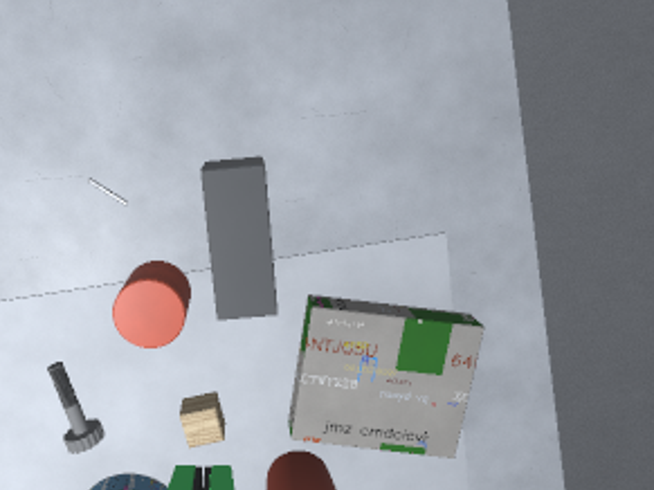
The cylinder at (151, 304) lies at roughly 0.363 meters from the camera.
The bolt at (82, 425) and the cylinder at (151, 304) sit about 0.123 meters from each other.
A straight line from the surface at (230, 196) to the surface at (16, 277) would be 0.180 meters long.
